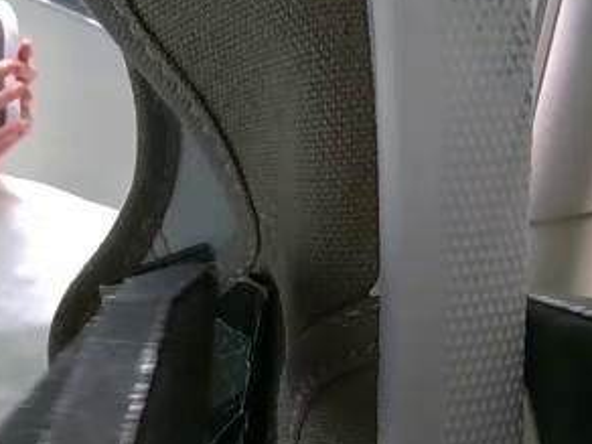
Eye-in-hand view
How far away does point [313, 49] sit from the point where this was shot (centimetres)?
10.0 centimetres.

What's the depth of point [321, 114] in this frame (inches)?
4.0 inches.

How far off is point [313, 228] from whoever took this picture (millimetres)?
107 millimetres.

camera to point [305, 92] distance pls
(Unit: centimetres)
10.2 centimetres.

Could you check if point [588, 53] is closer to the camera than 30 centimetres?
No.

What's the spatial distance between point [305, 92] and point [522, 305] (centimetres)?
3.7 centimetres.

